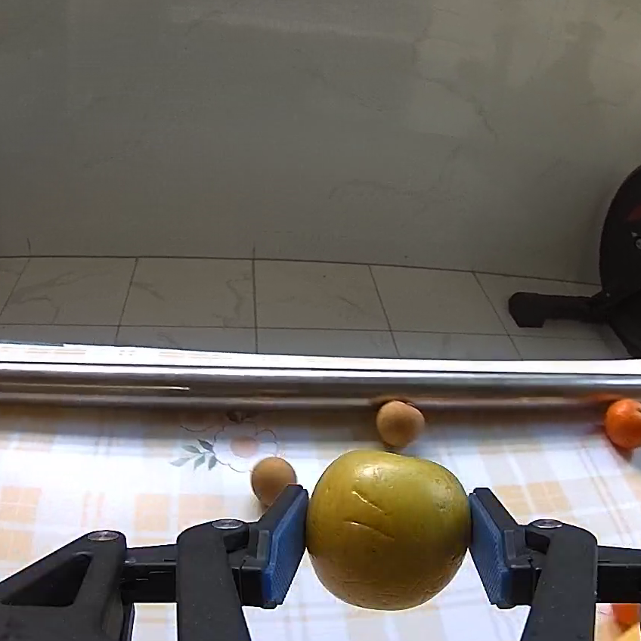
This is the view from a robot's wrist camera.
Question: How wide is the yellow-green fruit at (388, 521) where the fingers would close on it (inches)? Number only.
Answer: 1.6

